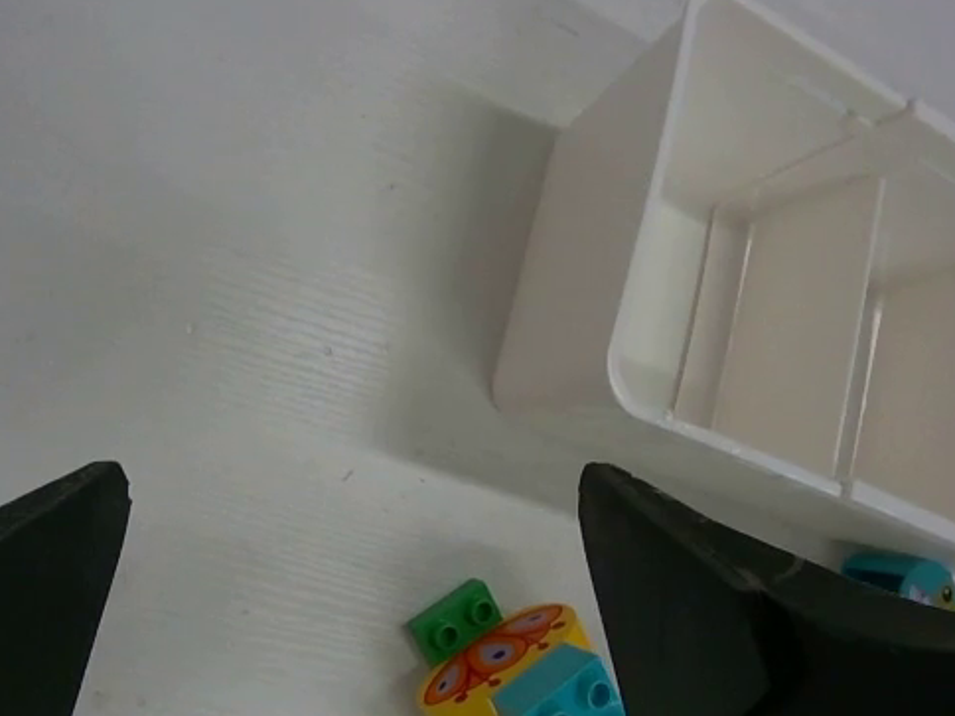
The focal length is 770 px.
Query: Does the green lego at 456,620 fit in 30 millimetres of space side to side?
Result: yes
Query: Need to know how long the green lego at 456,620 is before moving on. I need it in mm.
Result: Best guess, 33 millimetres.
Query: how far away is the yellow lego at 456,699 from the green lego at 456,620
I need it in mm.
Result: 36 millimetres or so.
